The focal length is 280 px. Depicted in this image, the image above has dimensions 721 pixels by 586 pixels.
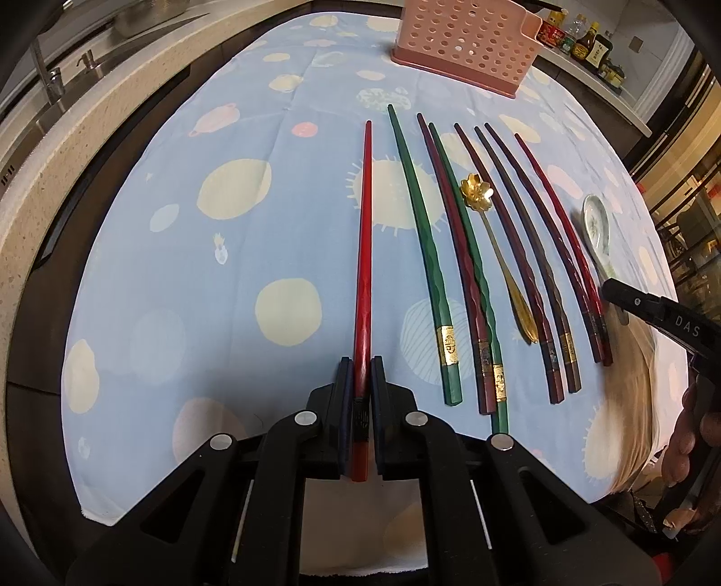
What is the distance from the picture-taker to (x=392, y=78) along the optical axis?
234 millimetres

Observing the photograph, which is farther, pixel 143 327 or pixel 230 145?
pixel 230 145

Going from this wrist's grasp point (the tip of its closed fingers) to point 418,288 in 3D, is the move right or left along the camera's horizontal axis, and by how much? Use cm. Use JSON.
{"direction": "right", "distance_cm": 3.0}

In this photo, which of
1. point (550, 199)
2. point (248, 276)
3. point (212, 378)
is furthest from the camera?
point (550, 199)

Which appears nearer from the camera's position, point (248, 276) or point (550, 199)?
point (248, 276)

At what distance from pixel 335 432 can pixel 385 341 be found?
62 mm

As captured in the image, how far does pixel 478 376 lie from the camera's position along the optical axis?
12.8 centimetres

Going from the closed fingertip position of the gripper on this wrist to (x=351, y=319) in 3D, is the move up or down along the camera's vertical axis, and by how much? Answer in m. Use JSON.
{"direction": "up", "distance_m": 0.022}

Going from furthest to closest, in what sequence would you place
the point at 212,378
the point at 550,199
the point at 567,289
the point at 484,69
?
the point at 484,69 > the point at 550,199 > the point at 567,289 > the point at 212,378

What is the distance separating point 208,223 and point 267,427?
11.7 cm

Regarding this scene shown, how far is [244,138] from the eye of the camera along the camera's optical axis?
172 mm

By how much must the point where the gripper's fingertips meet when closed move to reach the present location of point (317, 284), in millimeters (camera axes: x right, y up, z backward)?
(-22, 39, -6)

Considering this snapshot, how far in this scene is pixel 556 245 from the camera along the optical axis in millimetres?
172

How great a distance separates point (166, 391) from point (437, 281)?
0.153m

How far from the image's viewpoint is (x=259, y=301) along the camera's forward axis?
0.427 ft

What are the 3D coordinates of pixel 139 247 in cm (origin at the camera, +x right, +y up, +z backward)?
(-14.0, 2.9, -13.2)

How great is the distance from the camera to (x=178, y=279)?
129 mm

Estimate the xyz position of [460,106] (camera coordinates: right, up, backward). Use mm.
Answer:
(103, 194, -228)

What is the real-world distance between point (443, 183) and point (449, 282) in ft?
0.244

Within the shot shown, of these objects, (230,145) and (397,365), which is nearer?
(397,365)

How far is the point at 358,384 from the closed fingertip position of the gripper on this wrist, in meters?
0.015

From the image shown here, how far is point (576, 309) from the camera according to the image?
6.05 inches

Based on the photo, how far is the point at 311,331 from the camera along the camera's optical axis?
128 mm

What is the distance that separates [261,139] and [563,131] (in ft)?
1.281

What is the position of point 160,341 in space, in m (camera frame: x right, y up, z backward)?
(-0.104, -0.026, -0.115)

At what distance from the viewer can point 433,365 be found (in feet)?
0.422

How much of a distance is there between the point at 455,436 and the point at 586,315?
161 mm
